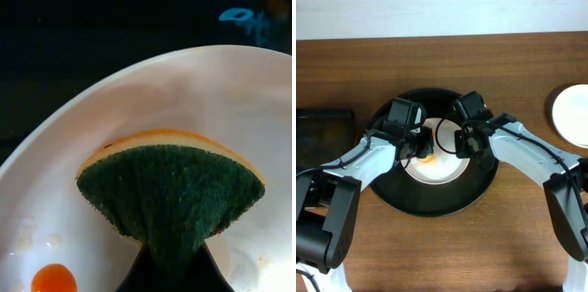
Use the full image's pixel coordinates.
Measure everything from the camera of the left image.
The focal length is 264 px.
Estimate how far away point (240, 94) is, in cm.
10.2
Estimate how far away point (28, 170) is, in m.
0.083
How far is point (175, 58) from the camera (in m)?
0.090
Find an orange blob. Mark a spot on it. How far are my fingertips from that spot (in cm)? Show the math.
Where the fingertips would meet: pixel (174, 239), depth ≈ 9.5 cm
Orange blob: pixel (50, 278), depth ≈ 8.9 cm
Ahead = object depth - fingertip depth = 8.9 - 9.5 = -0.6 cm
Right of the fingertips ≈ -4.2 cm
Down from the fingertips ≈ 1.1 cm
Distance = √(ahead² + right² + down²) = √((-0.6)² + (-4.2)² + 1.1²) = 4.4 cm
